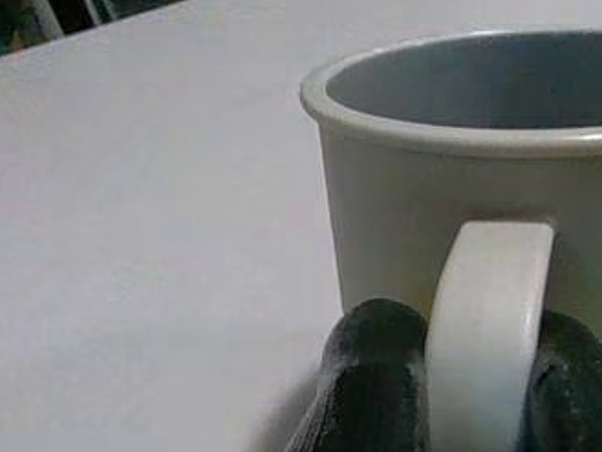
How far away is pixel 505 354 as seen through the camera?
7.6 cm

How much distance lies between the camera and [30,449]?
0.665 feet

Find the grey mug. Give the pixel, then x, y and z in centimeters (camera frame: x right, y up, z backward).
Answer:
[549, 198], at (3.3, 0.4, -9.5)

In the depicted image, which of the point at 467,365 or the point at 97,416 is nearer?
the point at 467,365

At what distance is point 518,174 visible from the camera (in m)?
0.095

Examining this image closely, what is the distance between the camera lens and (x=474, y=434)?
0.244 feet

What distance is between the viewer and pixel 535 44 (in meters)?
0.163

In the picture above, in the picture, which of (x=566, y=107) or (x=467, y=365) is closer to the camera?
(x=467, y=365)

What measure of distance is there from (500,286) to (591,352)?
1.2cm

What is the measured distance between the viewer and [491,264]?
0.085 m

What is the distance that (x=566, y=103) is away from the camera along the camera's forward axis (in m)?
0.161

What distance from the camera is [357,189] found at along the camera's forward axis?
118 mm

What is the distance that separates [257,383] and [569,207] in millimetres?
122

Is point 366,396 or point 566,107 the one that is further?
point 566,107

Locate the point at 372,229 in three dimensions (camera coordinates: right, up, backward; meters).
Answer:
(0.012, -0.001, -0.118)

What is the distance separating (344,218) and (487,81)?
0.190ft

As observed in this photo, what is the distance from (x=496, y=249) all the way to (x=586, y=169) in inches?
0.72

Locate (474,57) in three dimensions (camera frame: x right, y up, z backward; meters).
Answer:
(0.039, 0.037, -0.164)
